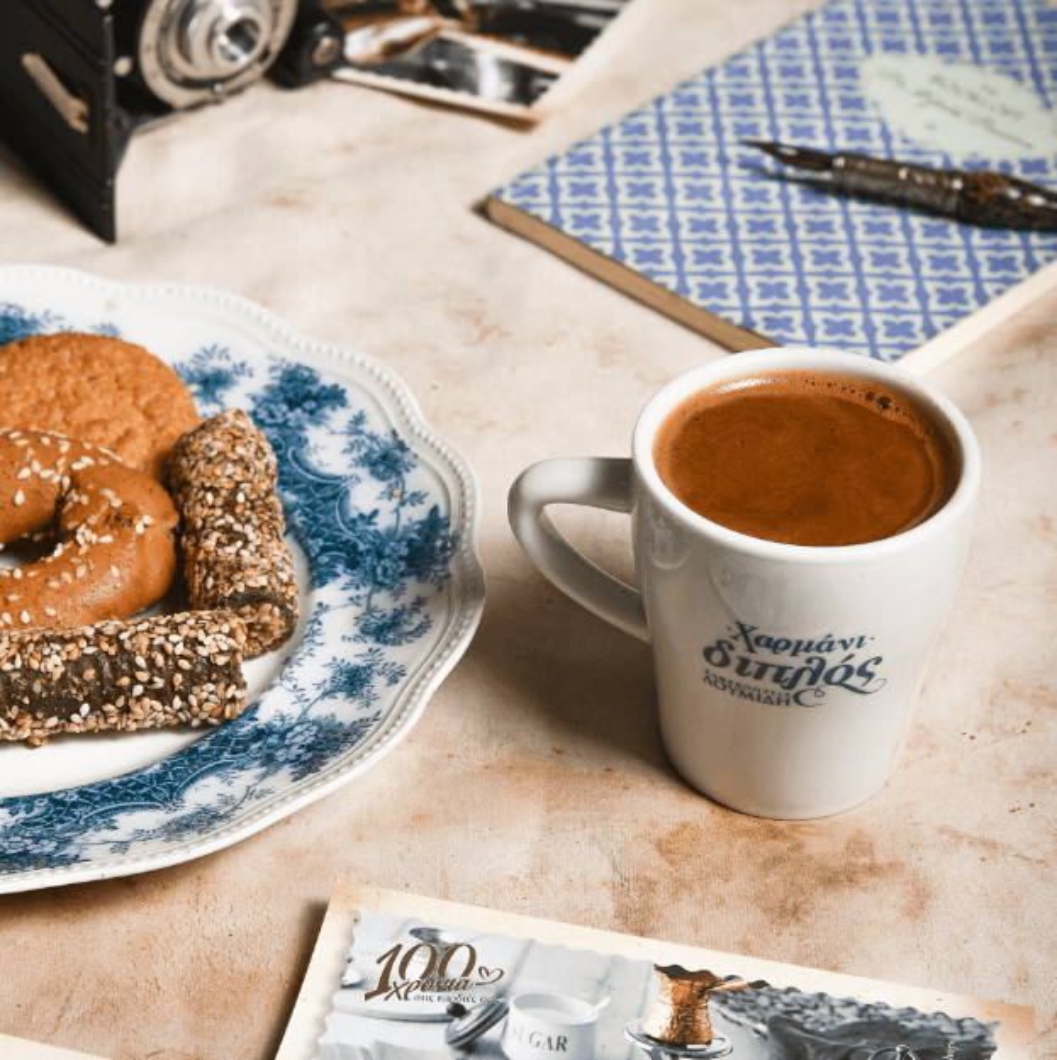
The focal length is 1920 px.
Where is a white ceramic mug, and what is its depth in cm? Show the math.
Pixel: (767, 611)
Endpoints: (608, 458), (896, 757)
Apparent span = sqrt((896 - 608)**2 + (757 - 458)**2) = 415 px
True span ~ 7.5 cm
Depth = focal length * true span / apparent span = 1920 * 7.5 / 415 = 34.7 cm
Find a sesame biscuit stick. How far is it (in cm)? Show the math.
Pixel: (234, 528)
Endpoints: (209, 419), (263, 652)
Apparent span = sqrt((263 - 209)**2 + (652 - 419)**2) = 239 px
True span ~ 5.0 cm
Depth = focal length * true span / apparent span = 1920 * 5.0 / 239 = 40.2 cm
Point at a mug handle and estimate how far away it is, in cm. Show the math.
Pixel: (559, 550)
Endpoints: (548, 460), (640, 640)
Apparent span = sqrt((640 - 548)**2 + (640 - 460)**2) = 202 px
True span ~ 3.9 cm
Depth = focal length * true span / apparent span = 1920 * 3.9 / 202 = 37.1 cm
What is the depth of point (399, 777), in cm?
39.0
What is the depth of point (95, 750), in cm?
37.8
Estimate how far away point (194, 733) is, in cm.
38.2
